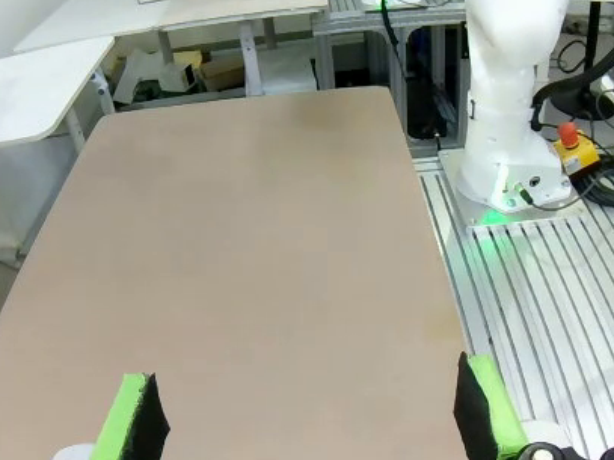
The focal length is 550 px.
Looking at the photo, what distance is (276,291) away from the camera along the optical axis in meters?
0.673

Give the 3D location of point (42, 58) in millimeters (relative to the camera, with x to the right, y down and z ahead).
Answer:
(-797, -524, 1470)

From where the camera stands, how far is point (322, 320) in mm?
632

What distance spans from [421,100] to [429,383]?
217.9 cm

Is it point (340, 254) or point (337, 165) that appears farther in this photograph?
point (337, 165)

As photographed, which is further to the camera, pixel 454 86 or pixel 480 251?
pixel 454 86

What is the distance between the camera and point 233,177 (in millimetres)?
869

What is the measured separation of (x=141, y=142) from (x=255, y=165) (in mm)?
253

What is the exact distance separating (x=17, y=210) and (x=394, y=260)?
78.56 inches

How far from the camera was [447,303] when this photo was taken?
0.634m

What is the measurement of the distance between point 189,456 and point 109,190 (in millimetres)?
516

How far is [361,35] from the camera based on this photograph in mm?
2747

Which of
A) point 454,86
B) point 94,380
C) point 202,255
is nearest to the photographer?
point 94,380

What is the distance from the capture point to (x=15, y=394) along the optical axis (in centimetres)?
56.9

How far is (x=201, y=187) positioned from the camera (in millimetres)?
854

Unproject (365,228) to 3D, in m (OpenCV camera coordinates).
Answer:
(0.081, -0.002, 0.745)

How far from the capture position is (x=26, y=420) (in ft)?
1.777

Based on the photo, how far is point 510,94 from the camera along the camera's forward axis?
2.754 ft

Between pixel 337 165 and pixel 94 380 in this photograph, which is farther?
pixel 337 165

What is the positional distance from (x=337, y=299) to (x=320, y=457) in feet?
0.680

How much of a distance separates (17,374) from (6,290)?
1.639 metres

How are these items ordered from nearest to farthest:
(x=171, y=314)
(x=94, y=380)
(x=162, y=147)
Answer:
(x=94, y=380)
(x=171, y=314)
(x=162, y=147)

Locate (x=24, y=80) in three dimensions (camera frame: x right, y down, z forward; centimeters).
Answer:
(-77.8, -41.5, 133.8)
